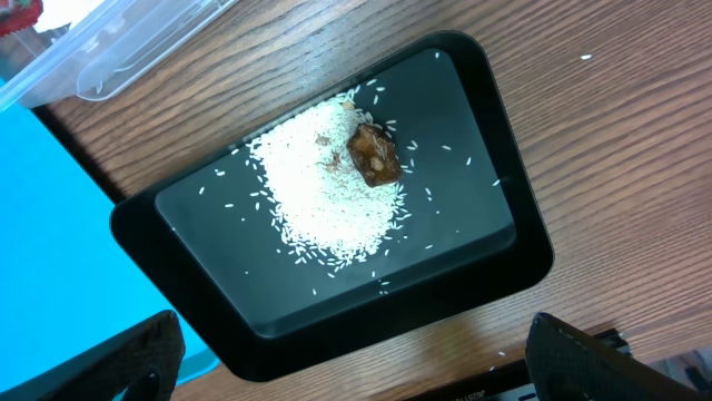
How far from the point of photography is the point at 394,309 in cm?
30.0

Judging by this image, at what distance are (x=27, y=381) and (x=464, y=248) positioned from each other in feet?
1.49

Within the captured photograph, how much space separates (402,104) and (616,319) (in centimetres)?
27.2

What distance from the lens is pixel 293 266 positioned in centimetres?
30.4

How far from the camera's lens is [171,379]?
0.09m

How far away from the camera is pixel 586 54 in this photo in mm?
234

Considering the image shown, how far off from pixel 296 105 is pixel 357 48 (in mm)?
56

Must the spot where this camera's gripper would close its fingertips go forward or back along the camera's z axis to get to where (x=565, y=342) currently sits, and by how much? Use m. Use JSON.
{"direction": "back", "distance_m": 0.017}

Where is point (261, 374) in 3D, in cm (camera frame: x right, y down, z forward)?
(-7.9, 15.1, 31.0)

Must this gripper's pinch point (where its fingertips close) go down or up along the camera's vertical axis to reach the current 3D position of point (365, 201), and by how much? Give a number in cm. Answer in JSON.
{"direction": "up", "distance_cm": 3.3}

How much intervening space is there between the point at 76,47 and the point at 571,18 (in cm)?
26.9

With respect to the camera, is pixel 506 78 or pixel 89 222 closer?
pixel 506 78

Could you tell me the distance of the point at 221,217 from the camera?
0.29 meters

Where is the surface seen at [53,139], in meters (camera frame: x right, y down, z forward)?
(-0.220, -0.044, 0.263)

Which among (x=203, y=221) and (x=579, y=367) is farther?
(x=203, y=221)

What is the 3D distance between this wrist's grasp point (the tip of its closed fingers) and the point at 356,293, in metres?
0.22

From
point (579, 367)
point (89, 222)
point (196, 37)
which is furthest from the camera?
point (89, 222)

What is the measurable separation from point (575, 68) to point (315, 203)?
0.663 ft

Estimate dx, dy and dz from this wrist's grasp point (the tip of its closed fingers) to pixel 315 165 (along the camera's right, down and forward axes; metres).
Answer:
(-0.027, -0.059, 0.169)

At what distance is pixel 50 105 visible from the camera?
0.849 feet

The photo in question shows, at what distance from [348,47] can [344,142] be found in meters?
0.06

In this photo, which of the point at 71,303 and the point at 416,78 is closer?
the point at 416,78

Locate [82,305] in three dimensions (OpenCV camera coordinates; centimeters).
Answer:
(-24.8, 9.8, 32.8)

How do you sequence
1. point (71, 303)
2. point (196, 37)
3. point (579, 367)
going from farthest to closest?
point (71, 303)
point (196, 37)
point (579, 367)

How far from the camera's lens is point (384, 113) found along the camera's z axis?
0.821 feet

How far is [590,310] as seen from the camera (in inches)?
12.33

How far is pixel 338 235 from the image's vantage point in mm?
289
